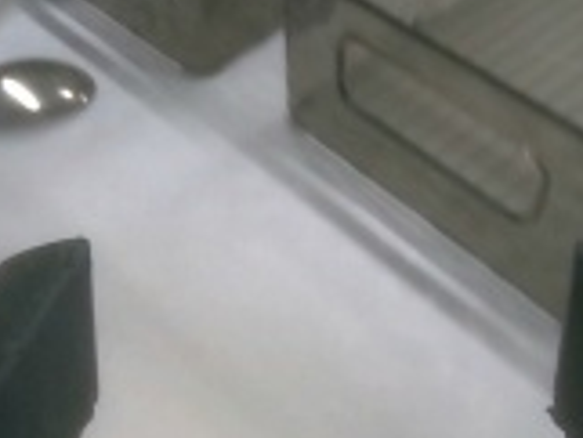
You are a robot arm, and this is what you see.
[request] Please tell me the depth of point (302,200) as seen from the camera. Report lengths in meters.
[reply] Around 0.295 meters.
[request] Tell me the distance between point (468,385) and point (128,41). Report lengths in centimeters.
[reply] That's roughly 21.5 centimeters.
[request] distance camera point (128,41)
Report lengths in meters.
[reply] 0.356 meters or so.
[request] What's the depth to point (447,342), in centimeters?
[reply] I'd estimate 25.6 centimeters.
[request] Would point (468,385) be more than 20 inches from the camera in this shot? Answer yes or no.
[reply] no
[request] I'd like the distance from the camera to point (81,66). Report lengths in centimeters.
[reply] 34.7 centimeters.
